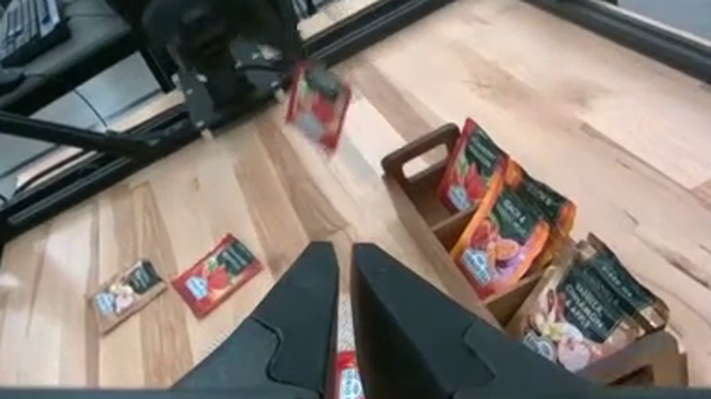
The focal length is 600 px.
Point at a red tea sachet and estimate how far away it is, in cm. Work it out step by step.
Position in the image: (227, 268)
Edge pixels: (186, 300), (248, 249)
Apparent size = √((248 − 186)² + (300 − 249)²) = 80 px
Physical size ≈ 7.4 cm
Distance from the camera = focal length × physical size ÷ apparent size = 600 × 7.4 ÷ 80 = 55.5 cm
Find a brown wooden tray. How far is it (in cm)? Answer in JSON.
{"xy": [650, 360], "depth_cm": 29.8}
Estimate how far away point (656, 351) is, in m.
0.297
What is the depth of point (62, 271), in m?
0.680
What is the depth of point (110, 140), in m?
0.763
